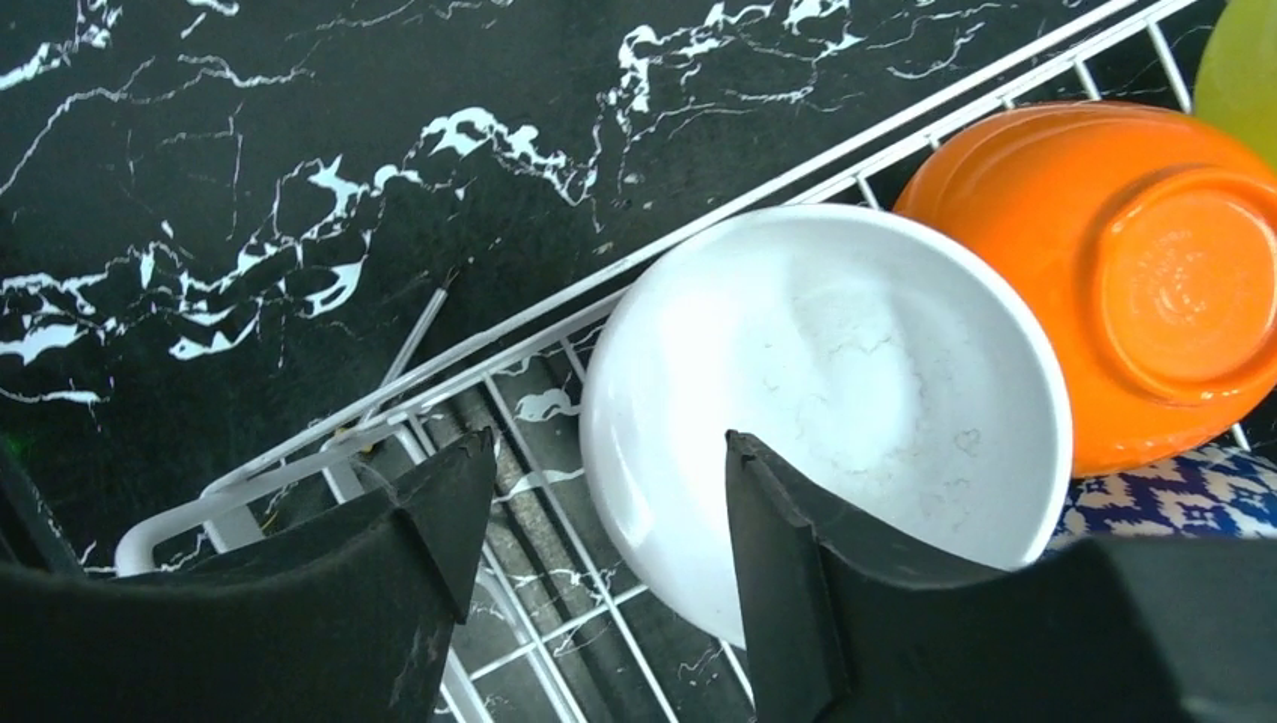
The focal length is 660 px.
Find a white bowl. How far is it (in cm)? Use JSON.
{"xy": [898, 425], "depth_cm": 16.2}
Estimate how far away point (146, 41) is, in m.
0.234
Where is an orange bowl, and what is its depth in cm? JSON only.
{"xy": [1110, 202], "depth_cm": 15.2}
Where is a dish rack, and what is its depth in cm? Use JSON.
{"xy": [574, 651], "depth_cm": 25.5}
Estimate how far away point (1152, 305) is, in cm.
15.2
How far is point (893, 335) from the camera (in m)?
0.156
